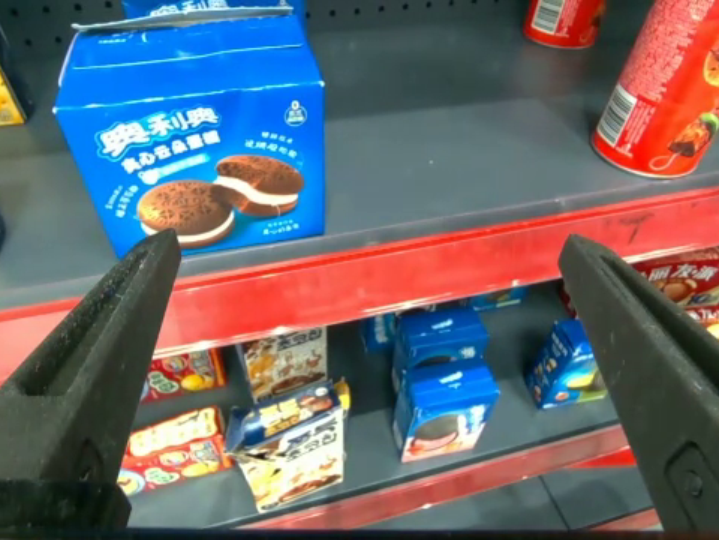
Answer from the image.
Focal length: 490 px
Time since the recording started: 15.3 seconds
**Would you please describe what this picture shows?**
Two dark gripper fingers reach toward grey store shelves with red edges, which hold boxed snacks and red cans.

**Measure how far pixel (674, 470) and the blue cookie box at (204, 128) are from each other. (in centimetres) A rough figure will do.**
20

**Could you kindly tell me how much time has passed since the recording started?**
15.3 seconds have passed since the recording started.

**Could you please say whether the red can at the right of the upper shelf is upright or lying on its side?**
The red can is standing upright.

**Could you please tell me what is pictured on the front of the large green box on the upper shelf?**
The box is blue; it shows chocolate sandwich cakes.

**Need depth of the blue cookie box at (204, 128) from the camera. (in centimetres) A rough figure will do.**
21

